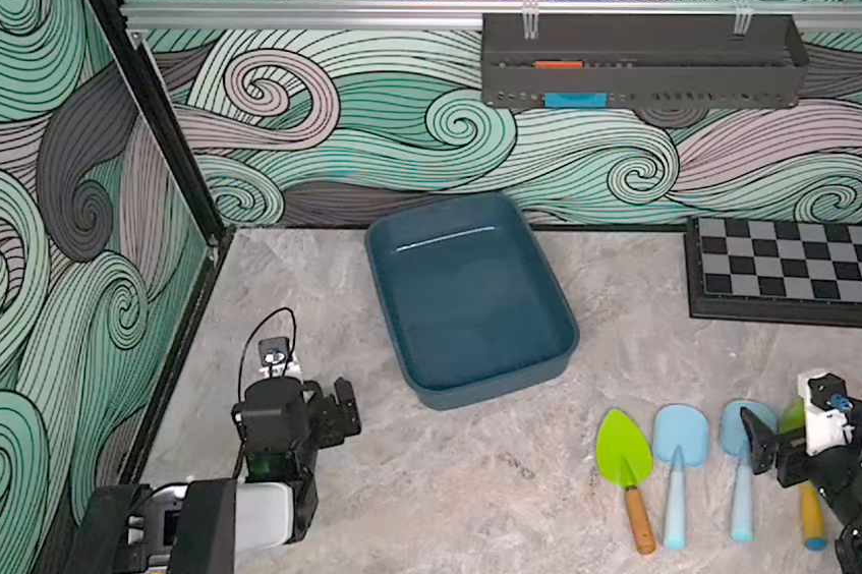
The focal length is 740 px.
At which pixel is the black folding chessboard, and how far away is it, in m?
(792, 272), 1.125 m
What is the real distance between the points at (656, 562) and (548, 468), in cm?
17.7
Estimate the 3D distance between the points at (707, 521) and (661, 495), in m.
0.064
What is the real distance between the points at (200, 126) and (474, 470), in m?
0.676
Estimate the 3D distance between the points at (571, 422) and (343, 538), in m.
0.325
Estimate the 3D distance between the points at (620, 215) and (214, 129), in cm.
66.2
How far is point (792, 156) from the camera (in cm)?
117.9
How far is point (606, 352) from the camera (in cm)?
108.5
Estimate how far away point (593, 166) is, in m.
1.192
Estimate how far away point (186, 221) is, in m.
1.199
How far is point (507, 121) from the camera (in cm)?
113.1
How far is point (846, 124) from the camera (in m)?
1.127
